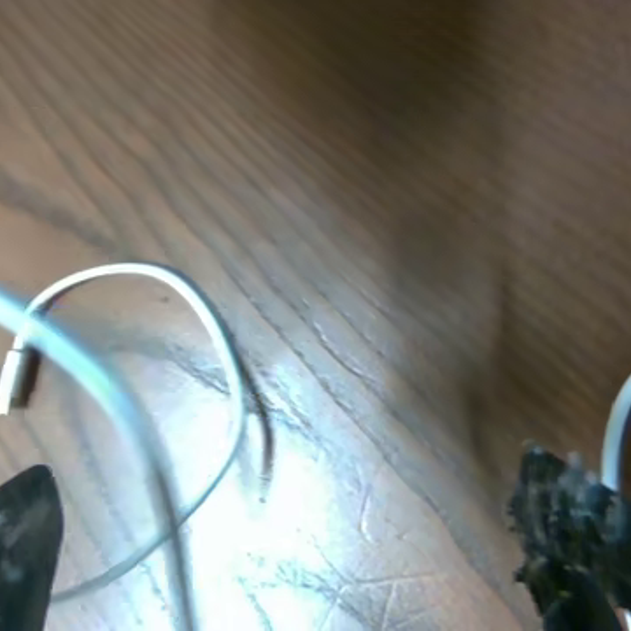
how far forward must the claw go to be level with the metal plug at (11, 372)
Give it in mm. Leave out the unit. 108
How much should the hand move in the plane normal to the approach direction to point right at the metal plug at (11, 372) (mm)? 97 to the left, 36 down
